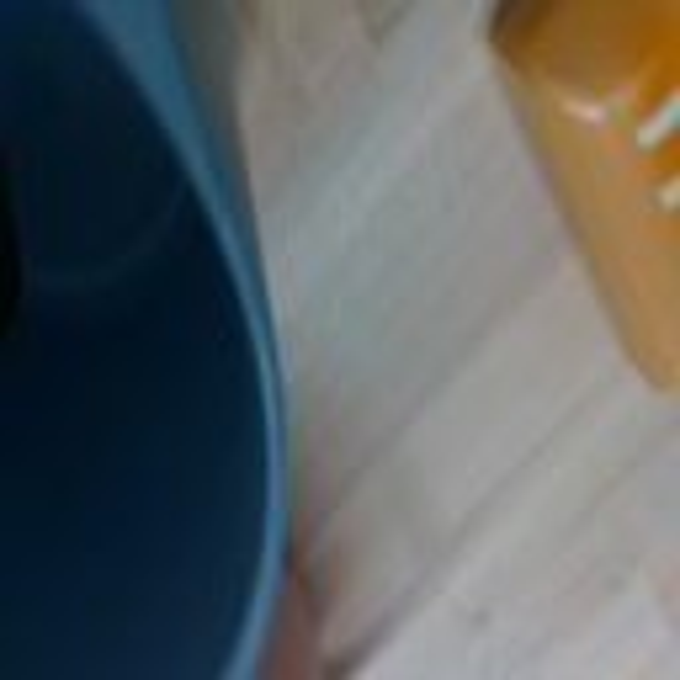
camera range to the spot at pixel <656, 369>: 7 in.
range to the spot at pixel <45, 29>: 5 in.
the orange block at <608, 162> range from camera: 6 in.
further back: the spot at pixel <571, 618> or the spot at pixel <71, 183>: The spot at pixel <571, 618>.
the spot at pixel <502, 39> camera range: 6 in.
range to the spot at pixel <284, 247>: 7 in.
